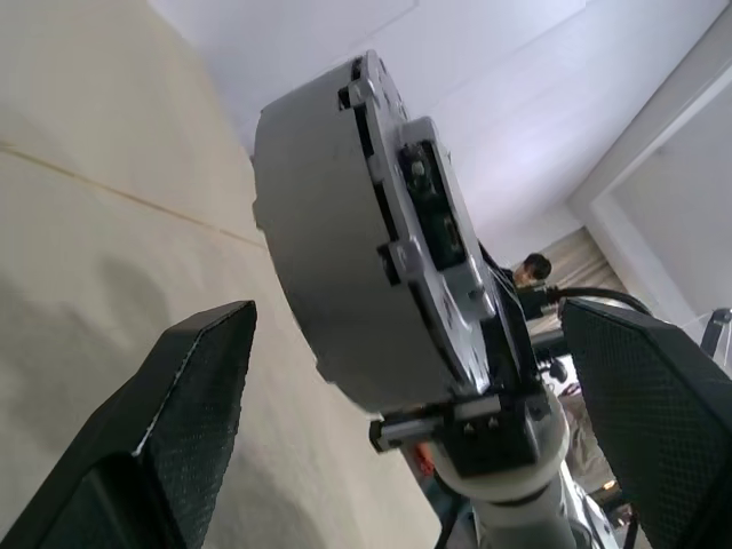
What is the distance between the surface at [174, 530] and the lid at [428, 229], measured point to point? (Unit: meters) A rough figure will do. roughly 0.07 meters
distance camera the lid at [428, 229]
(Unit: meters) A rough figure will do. Around 0.10 meters.
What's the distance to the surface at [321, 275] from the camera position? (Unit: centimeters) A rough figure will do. About 9 centimeters.
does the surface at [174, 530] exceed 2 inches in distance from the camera Yes.
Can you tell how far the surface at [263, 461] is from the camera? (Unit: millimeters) Looks like 262 millimeters.
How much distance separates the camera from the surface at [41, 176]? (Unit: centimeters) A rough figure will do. The surface at [41, 176] sits about 22 centimeters away.
